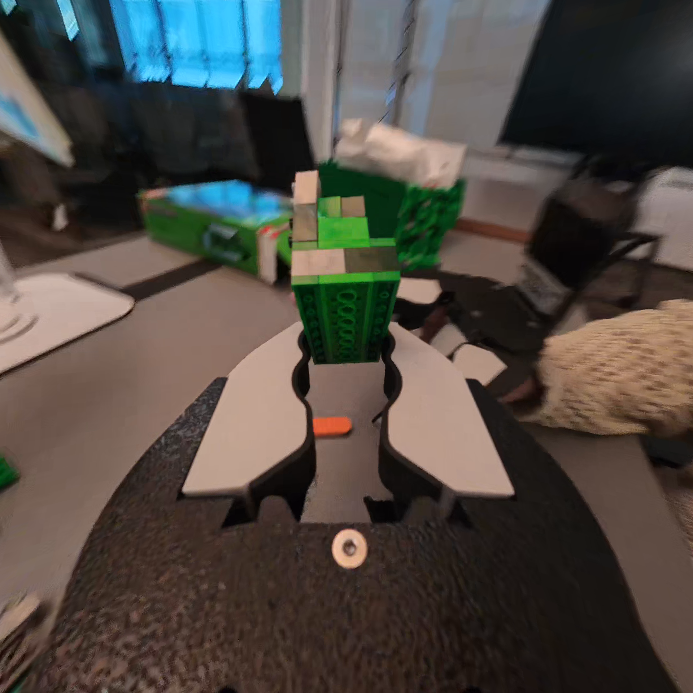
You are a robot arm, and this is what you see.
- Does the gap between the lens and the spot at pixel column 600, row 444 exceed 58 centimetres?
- No
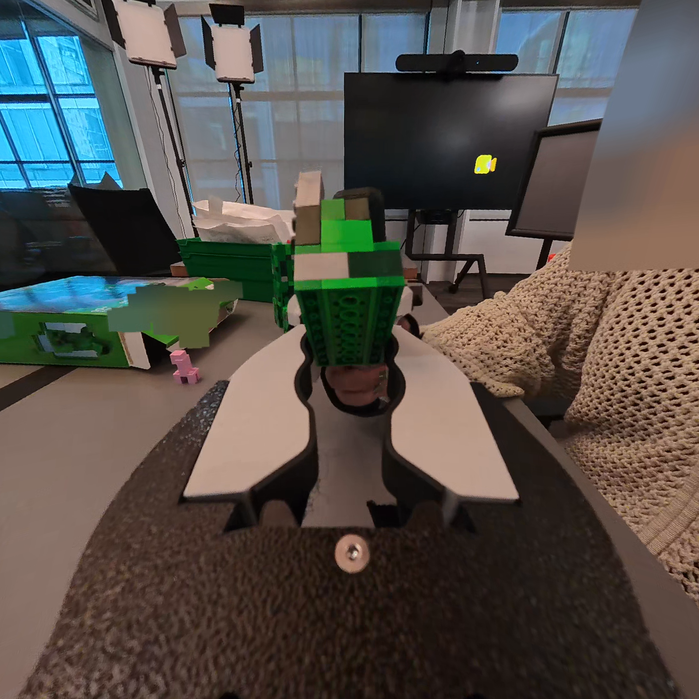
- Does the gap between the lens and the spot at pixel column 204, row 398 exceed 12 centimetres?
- No
